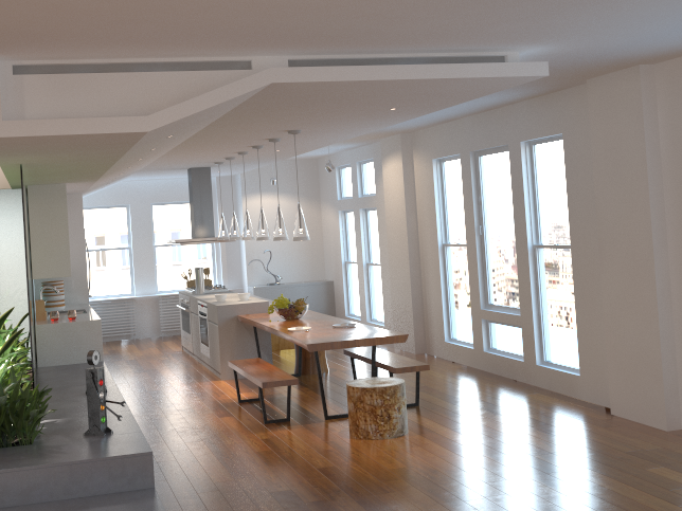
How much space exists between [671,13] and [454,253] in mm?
5831

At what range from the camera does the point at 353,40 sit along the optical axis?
524 centimetres

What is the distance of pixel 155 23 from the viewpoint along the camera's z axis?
4.42 m

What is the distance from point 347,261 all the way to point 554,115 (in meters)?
6.38

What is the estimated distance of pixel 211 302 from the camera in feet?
36.0

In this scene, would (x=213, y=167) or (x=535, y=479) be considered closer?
(x=535, y=479)

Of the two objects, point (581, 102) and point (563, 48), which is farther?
point (581, 102)

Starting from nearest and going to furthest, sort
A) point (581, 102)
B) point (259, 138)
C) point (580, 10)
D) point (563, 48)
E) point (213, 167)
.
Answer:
point (580, 10), point (563, 48), point (581, 102), point (259, 138), point (213, 167)

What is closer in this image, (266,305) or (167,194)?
(266,305)

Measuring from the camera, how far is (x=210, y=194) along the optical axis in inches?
497

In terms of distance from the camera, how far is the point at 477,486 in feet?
19.7

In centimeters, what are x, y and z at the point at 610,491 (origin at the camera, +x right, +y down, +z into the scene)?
(158, 139, 576)

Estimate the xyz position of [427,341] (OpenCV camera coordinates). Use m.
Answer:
(1.04, 1.03, 11.58)

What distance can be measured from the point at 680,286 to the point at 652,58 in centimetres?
166

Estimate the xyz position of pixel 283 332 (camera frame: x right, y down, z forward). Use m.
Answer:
(-0.53, 0.70, 8.63)

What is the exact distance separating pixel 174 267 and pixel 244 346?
16.5 feet

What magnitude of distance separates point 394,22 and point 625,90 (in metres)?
3.05

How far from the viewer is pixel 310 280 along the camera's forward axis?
15284 mm

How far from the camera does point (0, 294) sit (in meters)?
10.1

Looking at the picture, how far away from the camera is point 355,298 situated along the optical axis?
14.3 meters

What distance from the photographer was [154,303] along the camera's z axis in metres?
15.0

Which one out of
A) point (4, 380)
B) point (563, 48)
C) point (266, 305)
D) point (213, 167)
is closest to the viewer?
point (563, 48)

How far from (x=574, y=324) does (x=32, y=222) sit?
5.46 metres
